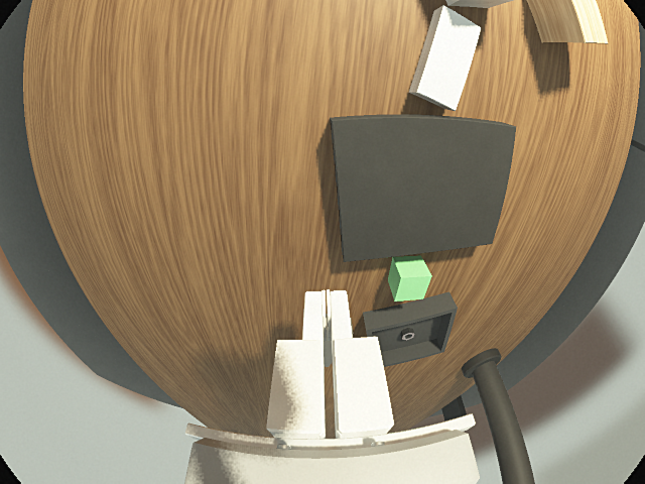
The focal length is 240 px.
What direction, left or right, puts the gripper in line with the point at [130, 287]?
left
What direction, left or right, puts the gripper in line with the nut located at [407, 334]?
right
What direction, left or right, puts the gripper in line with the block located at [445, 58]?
right
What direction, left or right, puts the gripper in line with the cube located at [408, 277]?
right
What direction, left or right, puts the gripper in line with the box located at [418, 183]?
right
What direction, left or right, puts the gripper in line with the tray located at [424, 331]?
right
